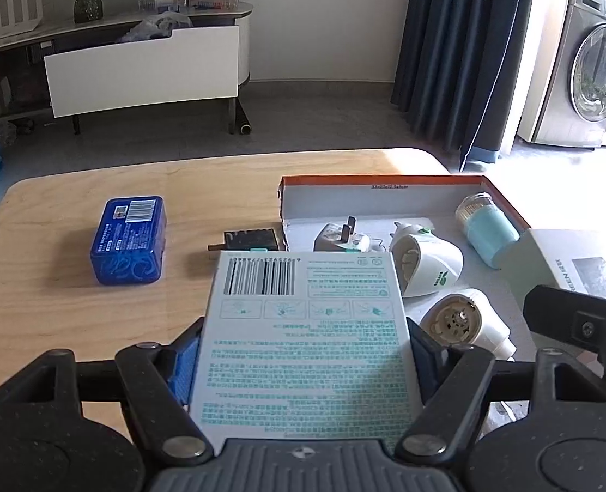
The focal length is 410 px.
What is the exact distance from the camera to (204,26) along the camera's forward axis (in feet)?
3.503

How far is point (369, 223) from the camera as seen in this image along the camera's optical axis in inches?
15.41

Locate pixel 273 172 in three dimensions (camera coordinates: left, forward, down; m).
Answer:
(0.034, 0.459, -0.084)

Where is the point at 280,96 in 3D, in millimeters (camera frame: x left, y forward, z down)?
(97, 1636, -630)

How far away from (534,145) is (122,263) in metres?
1.772

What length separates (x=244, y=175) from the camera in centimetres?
44.9

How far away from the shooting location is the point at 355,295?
5.11 inches

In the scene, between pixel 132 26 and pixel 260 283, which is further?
pixel 132 26

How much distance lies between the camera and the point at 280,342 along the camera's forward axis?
0.383 ft

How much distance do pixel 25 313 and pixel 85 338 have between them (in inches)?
2.68

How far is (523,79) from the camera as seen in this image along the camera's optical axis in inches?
45.58

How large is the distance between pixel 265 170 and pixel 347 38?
51.83 inches

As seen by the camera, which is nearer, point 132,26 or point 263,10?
point 132,26

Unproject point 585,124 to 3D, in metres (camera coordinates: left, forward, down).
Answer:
(-1.330, 1.516, -0.565)

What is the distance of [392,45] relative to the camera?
5.100 feet

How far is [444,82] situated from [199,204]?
116.8cm

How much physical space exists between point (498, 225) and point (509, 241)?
0.061 feet

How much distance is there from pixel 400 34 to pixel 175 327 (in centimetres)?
164.8

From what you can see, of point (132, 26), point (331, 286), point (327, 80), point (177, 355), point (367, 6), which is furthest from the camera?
point (327, 80)

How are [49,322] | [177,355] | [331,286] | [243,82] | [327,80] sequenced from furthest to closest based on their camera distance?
1. [327,80]
2. [243,82]
3. [49,322]
4. [331,286]
5. [177,355]

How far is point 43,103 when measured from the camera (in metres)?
1.113

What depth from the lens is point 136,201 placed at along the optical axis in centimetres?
34.9

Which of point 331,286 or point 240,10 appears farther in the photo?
point 240,10
